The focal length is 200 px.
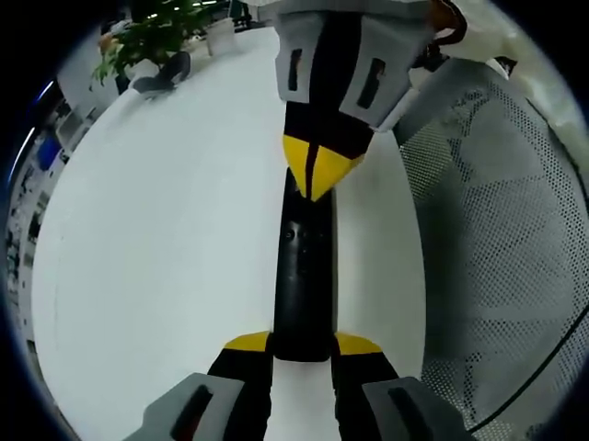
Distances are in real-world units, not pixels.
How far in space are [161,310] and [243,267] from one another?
8.8cm

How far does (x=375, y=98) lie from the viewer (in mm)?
70

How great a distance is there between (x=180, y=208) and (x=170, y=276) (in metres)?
0.066

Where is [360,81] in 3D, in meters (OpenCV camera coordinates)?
(0.026, -0.074, 0.068)

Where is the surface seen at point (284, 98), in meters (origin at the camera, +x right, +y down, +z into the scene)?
(-0.012, -0.083, 0.096)

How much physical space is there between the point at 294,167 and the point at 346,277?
0.283ft

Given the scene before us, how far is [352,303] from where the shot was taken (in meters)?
0.133

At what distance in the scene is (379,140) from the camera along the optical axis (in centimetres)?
19.4

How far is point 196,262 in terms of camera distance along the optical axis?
142mm

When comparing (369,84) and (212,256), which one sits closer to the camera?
(369,84)

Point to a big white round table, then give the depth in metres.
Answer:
(166, 239), 0.149 metres

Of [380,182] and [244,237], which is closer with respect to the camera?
[244,237]

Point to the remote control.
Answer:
(302, 276)

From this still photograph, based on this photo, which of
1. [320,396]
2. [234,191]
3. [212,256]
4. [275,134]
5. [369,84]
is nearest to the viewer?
[369,84]

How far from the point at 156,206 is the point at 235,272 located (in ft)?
0.401

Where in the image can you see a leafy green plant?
(147, 32)

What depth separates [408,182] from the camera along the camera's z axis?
0.569 ft

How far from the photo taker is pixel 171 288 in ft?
0.437

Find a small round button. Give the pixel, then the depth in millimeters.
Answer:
(289, 234), 139 millimeters

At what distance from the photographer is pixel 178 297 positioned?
0.131 metres

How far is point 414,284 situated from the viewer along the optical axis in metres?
0.137
